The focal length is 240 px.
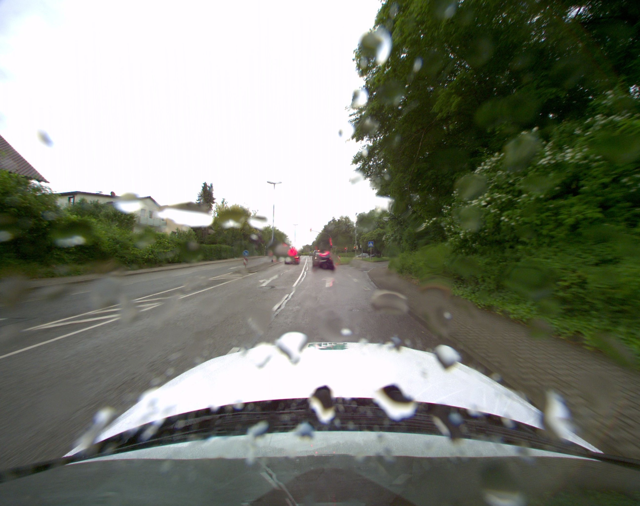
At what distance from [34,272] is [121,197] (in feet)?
97.3

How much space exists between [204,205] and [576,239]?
52.2 meters

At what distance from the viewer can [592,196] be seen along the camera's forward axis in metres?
4.82

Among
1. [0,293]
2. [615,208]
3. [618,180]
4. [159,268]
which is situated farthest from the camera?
[159,268]

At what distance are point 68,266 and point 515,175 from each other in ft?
69.1

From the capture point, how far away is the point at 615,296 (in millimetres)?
3257

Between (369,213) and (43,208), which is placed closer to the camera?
(43,208)

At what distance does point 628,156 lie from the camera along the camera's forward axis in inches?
166

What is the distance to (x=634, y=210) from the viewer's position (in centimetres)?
429

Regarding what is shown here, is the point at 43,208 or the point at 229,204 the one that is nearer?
the point at 43,208

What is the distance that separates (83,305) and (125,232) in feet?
48.9

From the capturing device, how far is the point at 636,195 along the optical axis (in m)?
4.34

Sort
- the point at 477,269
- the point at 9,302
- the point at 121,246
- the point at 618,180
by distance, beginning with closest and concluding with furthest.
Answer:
the point at 618,180, the point at 477,269, the point at 9,302, the point at 121,246

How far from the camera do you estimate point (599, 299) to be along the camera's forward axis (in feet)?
11.8

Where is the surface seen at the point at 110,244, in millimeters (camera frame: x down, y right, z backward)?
(-531, -15512, -17374)

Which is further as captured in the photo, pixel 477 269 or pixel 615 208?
pixel 477 269

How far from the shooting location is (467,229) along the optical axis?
6.81 metres

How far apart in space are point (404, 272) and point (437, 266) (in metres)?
4.84

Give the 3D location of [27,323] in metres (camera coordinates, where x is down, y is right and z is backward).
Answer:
(1.57, -6.57, -5.30)

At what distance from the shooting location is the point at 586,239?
465cm

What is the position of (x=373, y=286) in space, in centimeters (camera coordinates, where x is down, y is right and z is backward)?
(164, 234, -1141)

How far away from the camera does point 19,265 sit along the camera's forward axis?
1185 centimetres

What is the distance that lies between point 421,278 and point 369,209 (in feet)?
220
